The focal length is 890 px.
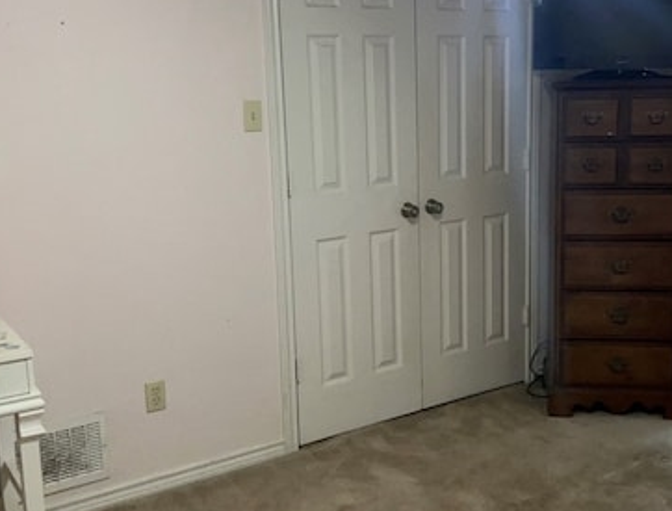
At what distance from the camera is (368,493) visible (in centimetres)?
300

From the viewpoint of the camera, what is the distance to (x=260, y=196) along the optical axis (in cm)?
314

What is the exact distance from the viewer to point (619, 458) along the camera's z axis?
313cm

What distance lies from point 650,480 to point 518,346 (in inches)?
41.3

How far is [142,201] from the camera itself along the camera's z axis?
293cm

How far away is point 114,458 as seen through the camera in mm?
3031

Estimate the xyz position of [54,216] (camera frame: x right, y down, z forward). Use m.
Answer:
(-0.85, -0.12, 2.80)

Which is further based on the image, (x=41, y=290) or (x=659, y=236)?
(x=659, y=236)

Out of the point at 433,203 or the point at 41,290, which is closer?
the point at 41,290

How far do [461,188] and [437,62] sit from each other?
1.71 ft

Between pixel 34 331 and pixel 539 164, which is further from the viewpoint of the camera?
pixel 539 164

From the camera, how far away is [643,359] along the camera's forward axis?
344 centimetres

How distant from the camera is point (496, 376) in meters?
3.86

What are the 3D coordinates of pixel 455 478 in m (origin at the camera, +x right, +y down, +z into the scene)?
(0.42, 0.77, 3.06)

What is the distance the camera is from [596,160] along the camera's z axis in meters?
3.33

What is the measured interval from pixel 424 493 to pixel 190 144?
139 centimetres

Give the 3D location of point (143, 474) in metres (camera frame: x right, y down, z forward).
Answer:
(-0.64, 0.74, 3.10)

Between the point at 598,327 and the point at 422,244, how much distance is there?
0.78 m

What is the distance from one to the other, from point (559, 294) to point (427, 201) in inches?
25.3

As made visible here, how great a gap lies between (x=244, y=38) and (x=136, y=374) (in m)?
1.17

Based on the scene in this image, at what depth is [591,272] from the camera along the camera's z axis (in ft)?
11.2
